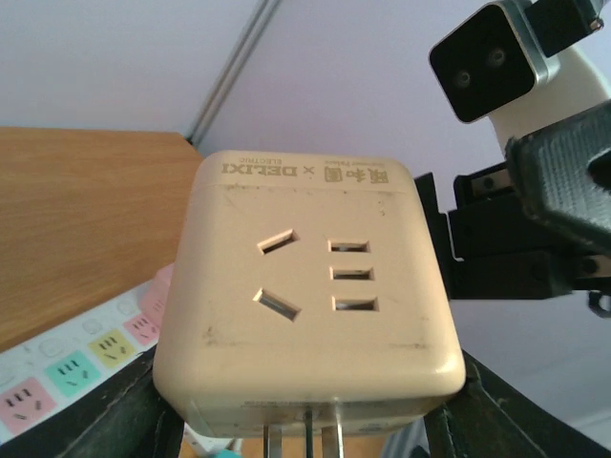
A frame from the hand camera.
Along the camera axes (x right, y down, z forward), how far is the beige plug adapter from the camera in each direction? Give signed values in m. (0.001, 0.014, 0.068)
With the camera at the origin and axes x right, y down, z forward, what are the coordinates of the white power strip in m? (-0.219, 0.126, 0.321)
